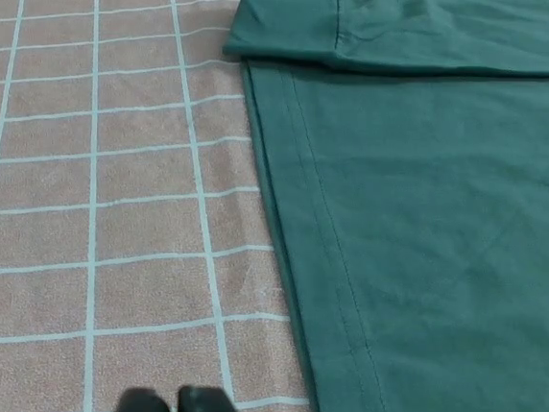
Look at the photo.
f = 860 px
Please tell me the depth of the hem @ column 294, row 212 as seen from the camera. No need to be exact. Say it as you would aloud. thirty-seven centimetres
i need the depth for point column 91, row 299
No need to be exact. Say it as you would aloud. thirty-two centimetres
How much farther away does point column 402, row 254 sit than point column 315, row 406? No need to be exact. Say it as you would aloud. six centimetres
